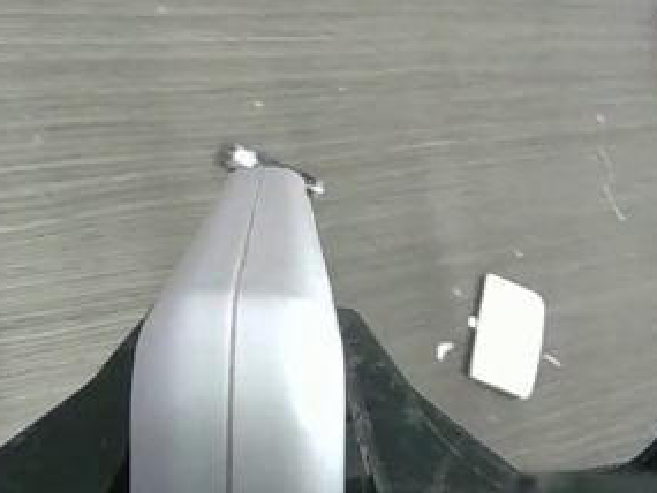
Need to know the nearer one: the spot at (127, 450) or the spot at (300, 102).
The spot at (127, 450).
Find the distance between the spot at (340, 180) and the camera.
Approximately 421 millimeters.
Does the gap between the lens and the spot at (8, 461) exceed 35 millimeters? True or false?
True.
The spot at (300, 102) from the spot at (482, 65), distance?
Approximately 112 millimeters.
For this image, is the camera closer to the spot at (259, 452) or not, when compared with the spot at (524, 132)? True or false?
True.
